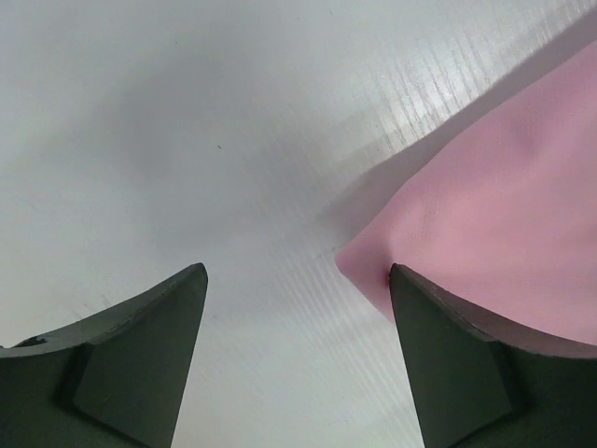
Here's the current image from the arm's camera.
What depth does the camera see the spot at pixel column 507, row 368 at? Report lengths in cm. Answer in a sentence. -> The camera sees the spot at pixel column 507, row 368 at a depth of 6.7 centimetres.
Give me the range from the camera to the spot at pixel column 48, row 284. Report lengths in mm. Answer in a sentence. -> The spot at pixel column 48, row 284 lies at roughly 205 millimetres from the camera.
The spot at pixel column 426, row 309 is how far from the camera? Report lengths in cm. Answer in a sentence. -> The spot at pixel column 426, row 309 has a depth from the camera of 10.9 centimetres.
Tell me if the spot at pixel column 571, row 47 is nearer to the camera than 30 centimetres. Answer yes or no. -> Yes.
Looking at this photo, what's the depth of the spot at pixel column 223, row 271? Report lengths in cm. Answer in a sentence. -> From the lens, the spot at pixel column 223, row 271 is about 19.8 centimetres away.
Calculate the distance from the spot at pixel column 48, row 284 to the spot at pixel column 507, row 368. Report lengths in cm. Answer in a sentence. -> A string stretched from the spot at pixel column 48, row 284 to the spot at pixel column 507, row 368 would measure 22.8 centimetres.
